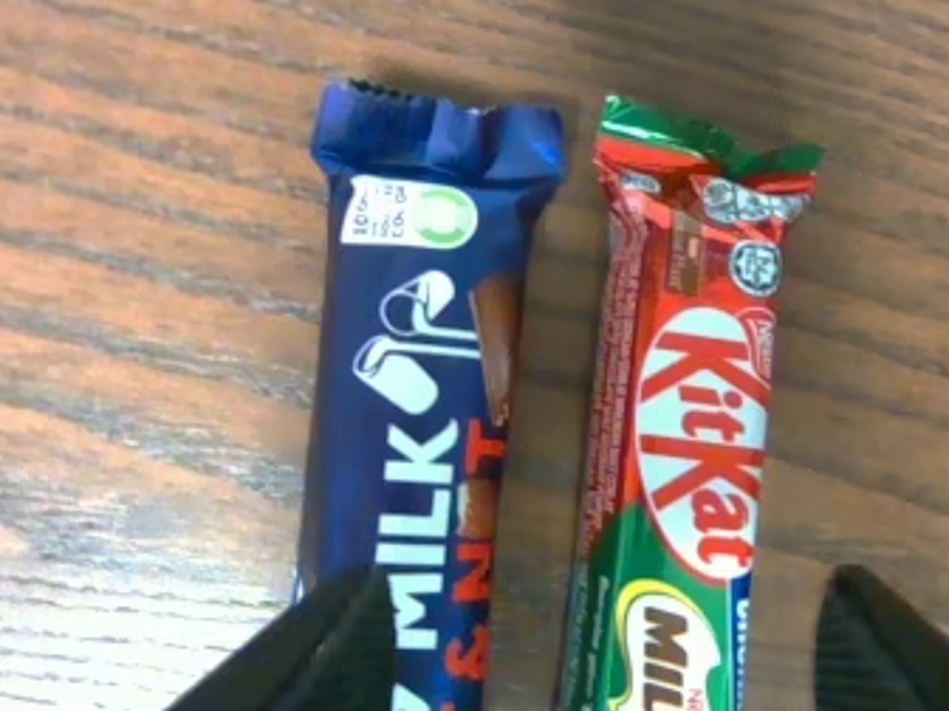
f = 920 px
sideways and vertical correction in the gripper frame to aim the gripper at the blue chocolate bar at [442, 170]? Move 0.024 m to the left and 0.025 m up.
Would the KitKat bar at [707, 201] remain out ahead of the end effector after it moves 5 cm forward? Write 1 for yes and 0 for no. 1
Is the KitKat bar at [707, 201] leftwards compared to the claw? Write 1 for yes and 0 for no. 0
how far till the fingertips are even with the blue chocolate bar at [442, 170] About 0.068 m.
